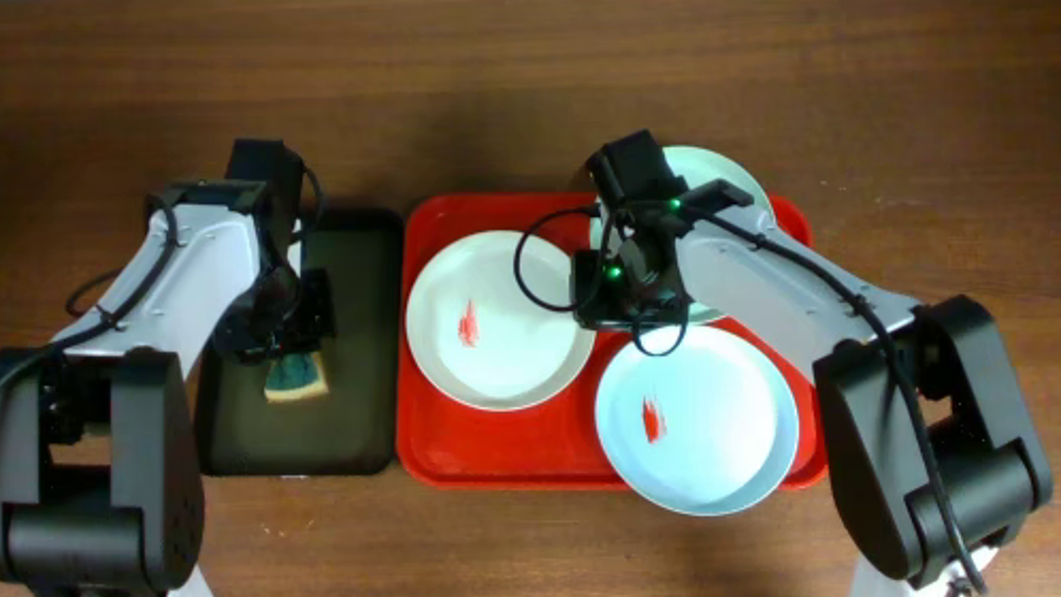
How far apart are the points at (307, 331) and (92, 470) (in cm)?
32.6
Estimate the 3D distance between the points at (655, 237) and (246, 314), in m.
0.325
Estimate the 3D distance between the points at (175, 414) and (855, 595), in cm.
43.6
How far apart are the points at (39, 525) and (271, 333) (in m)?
0.337
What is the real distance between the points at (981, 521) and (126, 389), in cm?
42.8
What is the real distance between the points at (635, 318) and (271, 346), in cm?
31.0
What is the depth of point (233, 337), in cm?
81.5
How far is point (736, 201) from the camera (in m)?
0.668
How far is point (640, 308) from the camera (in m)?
0.812
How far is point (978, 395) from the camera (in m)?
0.489
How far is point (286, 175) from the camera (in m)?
0.769
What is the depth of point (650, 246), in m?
0.681
